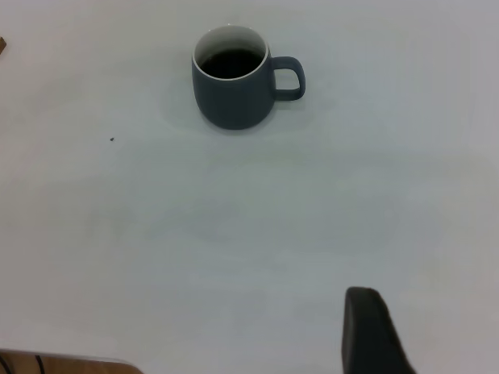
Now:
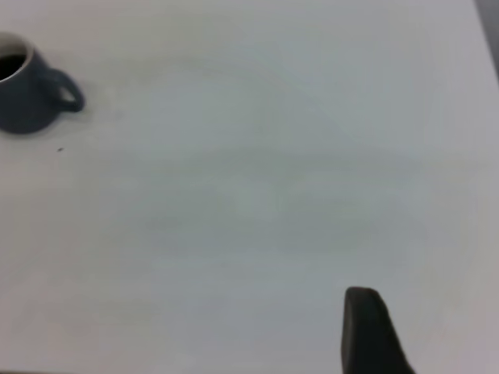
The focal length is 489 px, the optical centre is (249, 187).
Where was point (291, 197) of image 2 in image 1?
[338, 193]
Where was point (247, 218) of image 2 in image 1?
[292, 213]
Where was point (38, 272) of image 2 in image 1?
[89, 257]
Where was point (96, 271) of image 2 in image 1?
[144, 259]
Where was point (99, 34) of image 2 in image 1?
[150, 27]
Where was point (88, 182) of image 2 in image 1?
[138, 172]
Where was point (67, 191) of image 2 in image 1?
[118, 180]
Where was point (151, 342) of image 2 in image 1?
[197, 331]
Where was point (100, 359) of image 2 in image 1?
[147, 344]
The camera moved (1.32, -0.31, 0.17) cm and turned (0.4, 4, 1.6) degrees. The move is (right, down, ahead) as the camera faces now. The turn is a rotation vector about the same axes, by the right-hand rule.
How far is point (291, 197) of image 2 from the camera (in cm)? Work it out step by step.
Same point in image 1: (338, 193)
Lens distortion: small
Without the rotation = (338, 193) rotated by (-0.4, -4, -1.6) degrees = (303, 194)
Parallax in x = 303 - 291 = 12 px
Pixels from centre = 303 - 249 = 54 px
Depth = (focal length * move right - pixels from centre * move ahead) / parallax = (489 * 1.32 - 54 * 0.17) / 12 = (645.48 - 9.18) / 12 = 636.3 / 12 = 53.0 cm
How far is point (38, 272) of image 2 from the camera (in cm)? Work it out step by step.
Same point in image 1: (89, 257)
Lens distortion: small
Without the rotation = (89, 257) rotated by (-0.4, -4, -1.6) degrees = (52, 267)
Parallax in x = 52 - 38 = 14 px
Pixels from centre = 52 - 249 = -197 px
Depth = (focal length * move right - pixels from centre * move ahead) / parallax = (489 * 1.32 - (-197) * 0.17) / 14 = (645.48 - (-33.49)) / 14 = 678.97 / 14 = 48.5 cm
